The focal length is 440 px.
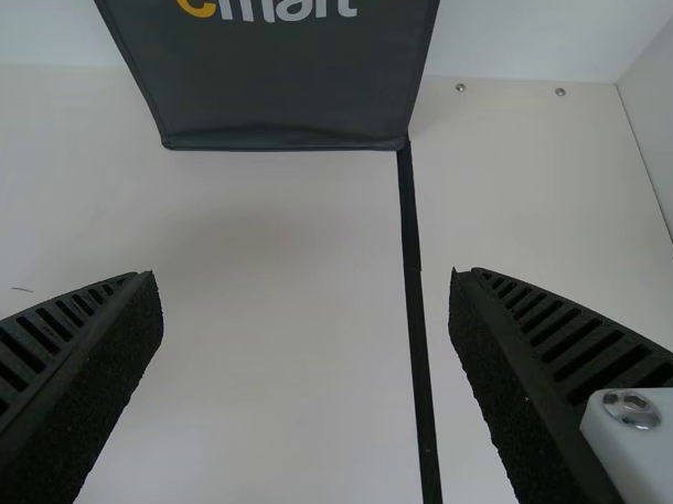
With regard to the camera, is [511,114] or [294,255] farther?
[511,114]

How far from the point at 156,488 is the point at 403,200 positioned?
1.244 ft

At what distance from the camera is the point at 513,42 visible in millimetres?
549

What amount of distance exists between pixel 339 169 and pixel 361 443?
0.304 metres

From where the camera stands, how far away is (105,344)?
87 mm

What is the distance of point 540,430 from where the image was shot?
6.9 cm

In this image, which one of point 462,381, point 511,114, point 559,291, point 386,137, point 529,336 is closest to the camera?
point 529,336

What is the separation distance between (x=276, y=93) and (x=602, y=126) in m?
0.436

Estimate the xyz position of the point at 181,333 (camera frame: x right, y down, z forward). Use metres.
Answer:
(-0.154, 0.081, 0.429)

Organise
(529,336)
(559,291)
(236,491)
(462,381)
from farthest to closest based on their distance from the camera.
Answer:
(559,291)
(462,381)
(236,491)
(529,336)

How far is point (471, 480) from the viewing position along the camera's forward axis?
38.4 centimetres

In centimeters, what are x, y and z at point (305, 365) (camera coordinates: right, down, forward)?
(-3.0, 11.0, 42.1)

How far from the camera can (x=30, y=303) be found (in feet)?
1.435

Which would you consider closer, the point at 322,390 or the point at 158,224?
the point at 322,390

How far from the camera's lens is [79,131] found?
1.738 feet

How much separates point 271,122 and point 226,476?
0.360m

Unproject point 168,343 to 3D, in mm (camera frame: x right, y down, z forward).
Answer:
(-165, 90, 423)

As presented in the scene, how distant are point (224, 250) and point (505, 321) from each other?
0.410 meters

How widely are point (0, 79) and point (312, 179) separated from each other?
43.5 cm

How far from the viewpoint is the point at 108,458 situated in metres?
0.378

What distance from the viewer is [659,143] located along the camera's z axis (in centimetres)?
52.7

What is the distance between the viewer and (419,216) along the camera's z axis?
1.637ft
